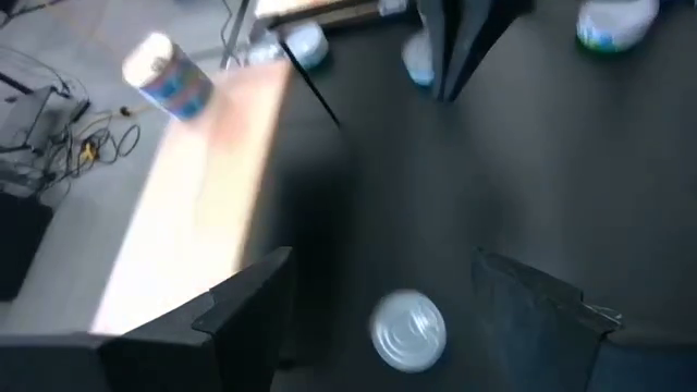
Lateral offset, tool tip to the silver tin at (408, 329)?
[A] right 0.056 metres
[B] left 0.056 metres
[A]
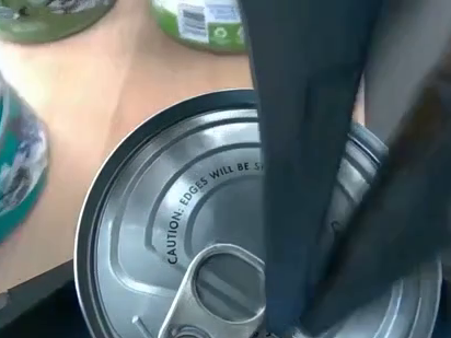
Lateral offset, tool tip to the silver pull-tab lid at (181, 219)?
left 0.019 metres
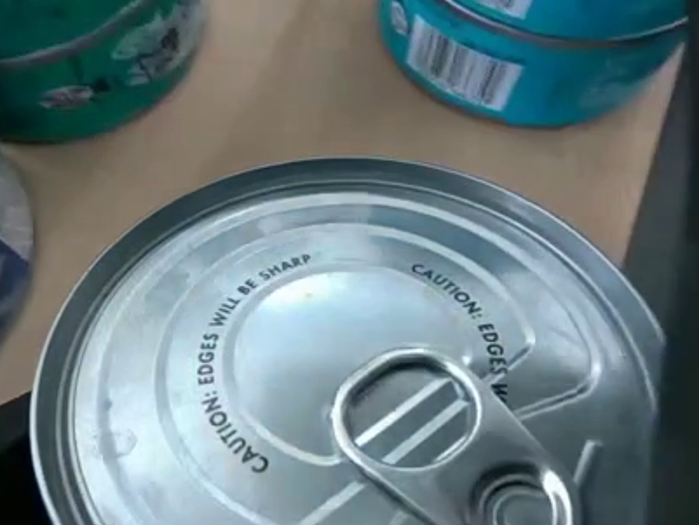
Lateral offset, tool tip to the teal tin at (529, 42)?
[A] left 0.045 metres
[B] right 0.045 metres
[B]
